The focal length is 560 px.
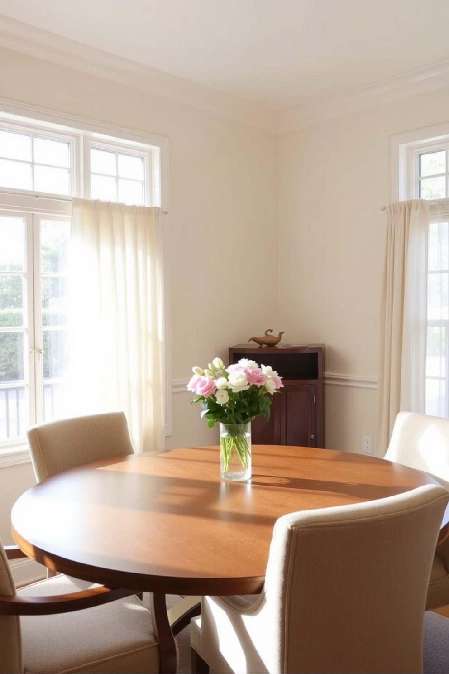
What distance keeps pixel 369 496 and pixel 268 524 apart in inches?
16.6

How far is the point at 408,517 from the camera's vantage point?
1283 millimetres

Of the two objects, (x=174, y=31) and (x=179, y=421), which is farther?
(x=179, y=421)

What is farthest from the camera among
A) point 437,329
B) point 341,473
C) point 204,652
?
point 437,329

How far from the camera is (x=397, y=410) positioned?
146 inches

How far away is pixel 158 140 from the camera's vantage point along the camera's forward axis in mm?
3758

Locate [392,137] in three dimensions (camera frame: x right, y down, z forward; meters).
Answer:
(1.15, -1.37, 3.84)

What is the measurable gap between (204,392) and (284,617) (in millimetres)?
929

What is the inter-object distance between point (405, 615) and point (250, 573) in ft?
1.29

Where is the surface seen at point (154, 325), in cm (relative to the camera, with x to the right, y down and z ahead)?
(-46, -8, 367)

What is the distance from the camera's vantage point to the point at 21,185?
324cm

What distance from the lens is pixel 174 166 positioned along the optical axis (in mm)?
3875

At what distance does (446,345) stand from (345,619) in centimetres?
272

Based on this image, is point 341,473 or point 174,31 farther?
point 174,31

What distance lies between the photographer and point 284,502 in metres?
1.90

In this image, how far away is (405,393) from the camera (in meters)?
3.66

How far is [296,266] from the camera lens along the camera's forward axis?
4500mm

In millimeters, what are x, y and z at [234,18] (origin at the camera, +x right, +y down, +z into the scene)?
(52, -1703, 2988)

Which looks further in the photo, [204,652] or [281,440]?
[281,440]

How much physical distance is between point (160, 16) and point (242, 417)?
2.22m

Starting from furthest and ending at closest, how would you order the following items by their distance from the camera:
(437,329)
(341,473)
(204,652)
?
(437,329) > (341,473) > (204,652)

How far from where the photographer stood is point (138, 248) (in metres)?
3.58

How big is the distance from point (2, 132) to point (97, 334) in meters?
1.27
